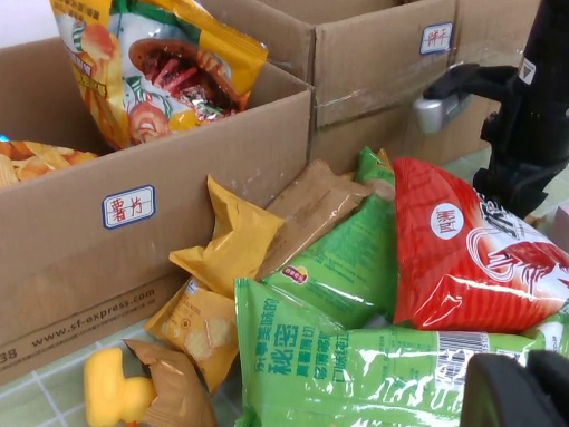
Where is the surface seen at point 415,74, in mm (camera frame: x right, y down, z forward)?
(113, -121, 594)

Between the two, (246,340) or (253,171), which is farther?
(253,171)

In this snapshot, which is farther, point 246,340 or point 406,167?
point 406,167

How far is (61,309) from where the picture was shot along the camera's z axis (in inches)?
17.33

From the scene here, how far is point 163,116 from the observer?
1.555 feet

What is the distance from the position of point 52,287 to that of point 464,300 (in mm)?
253

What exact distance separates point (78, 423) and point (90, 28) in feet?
0.857

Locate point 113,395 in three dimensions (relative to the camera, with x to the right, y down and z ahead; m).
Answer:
(-0.107, 0.114, 0.416)

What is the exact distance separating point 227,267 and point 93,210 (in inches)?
3.83

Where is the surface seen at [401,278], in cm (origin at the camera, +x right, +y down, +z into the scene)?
(7.1, 4.0, 41.6)

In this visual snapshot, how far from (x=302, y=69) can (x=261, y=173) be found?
3.78 inches

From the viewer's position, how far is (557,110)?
19.78 inches

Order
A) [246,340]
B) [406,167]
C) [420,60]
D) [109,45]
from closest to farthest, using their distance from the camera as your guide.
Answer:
[246,340]
[109,45]
[406,167]
[420,60]

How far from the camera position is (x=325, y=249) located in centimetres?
46.5

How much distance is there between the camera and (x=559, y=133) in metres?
0.513

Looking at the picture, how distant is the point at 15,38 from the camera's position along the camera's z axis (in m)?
0.557

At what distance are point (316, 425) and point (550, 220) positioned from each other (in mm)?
380

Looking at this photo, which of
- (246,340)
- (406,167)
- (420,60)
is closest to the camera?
(246,340)

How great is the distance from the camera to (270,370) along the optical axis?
386mm

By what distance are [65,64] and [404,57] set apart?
0.941 feet

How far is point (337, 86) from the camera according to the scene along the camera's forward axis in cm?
54.8

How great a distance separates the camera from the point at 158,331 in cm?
48.3

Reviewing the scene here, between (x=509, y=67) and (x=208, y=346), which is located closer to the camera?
(x=208, y=346)
